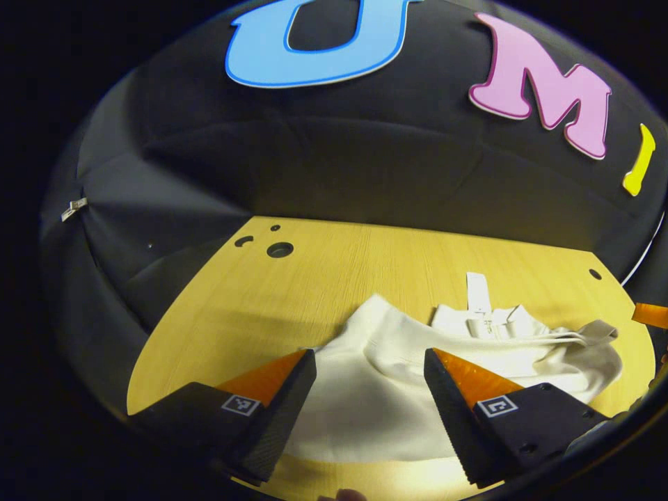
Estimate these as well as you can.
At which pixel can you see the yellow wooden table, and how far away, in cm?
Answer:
(345, 271), 37.5 cm
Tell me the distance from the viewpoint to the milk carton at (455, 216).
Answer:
No milk carton in view, so I can't say.
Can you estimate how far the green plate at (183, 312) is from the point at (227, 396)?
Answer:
I don't see a green plate.
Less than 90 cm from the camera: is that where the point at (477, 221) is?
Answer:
Yes
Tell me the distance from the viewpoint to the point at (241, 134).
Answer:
Maybe 33.8 cm.
